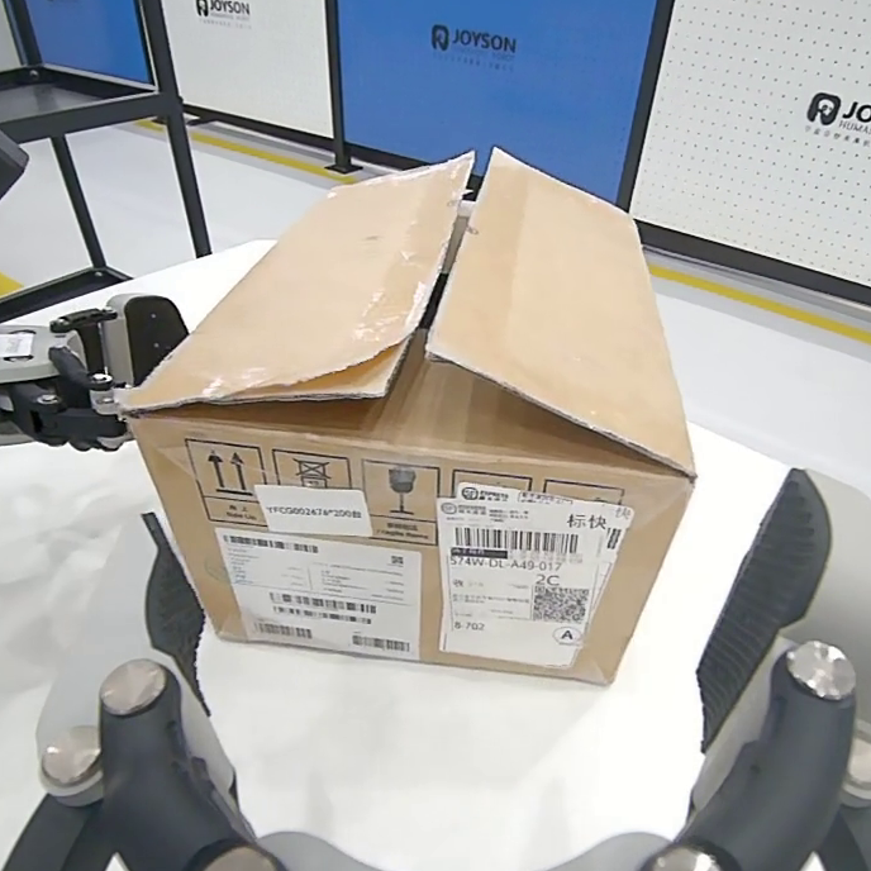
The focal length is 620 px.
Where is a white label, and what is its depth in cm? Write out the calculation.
Position in the image: (310, 593)
Edges: (232, 583), (419, 606)
Apparent span = √((419 − 232)² + (606 − 583)²) = 188 px
Actual span ≈ 9.8 cm
Distance = focal length × actual span / apparent span = 620 × 9.8 / 188 = 32.3 cm
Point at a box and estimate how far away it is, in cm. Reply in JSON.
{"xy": [389, 453], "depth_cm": 25.6}
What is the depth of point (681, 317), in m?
2.020
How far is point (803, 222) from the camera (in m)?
2.110
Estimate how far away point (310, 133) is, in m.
2.895
